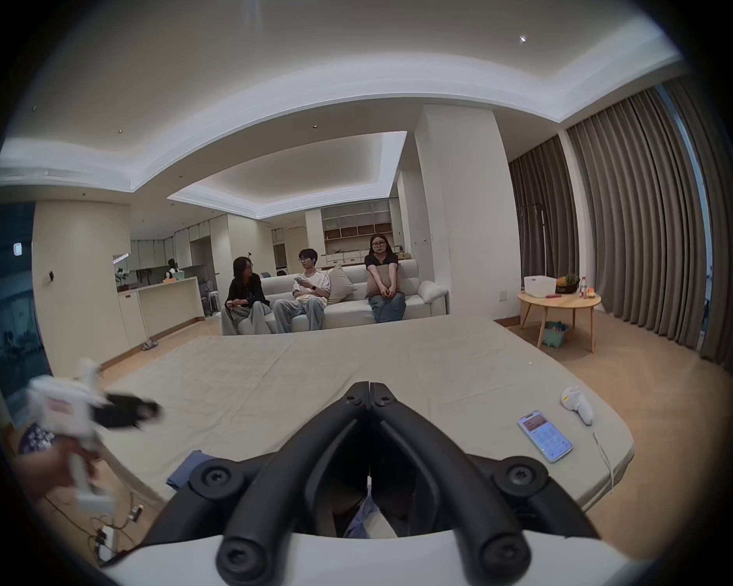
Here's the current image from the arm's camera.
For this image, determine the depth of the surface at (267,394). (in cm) Estimated at 64.2 cm.
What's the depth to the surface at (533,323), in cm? It's 194.0 cm away.
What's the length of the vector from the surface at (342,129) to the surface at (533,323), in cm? 303.2 cm or so.
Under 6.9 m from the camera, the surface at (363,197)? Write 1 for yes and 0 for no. 1
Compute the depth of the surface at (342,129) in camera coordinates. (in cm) Looks like 207.4 cm.
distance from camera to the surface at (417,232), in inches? Roughly 152.1 in.
